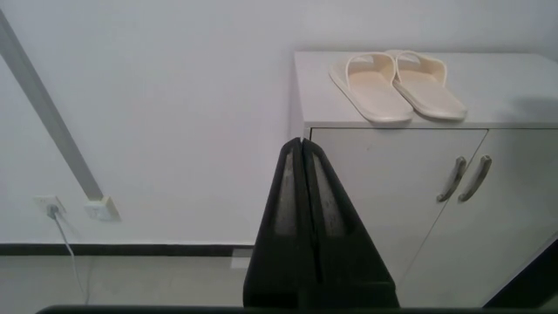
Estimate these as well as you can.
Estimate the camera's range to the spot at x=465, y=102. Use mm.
396 mm
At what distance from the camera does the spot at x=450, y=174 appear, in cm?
41.1 cm
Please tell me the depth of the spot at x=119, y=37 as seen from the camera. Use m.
0.529 m
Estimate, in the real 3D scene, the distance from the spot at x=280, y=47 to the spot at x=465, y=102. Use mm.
336 mm
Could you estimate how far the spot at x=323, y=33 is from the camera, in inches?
21.4 in
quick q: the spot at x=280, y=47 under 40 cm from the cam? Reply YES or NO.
NO
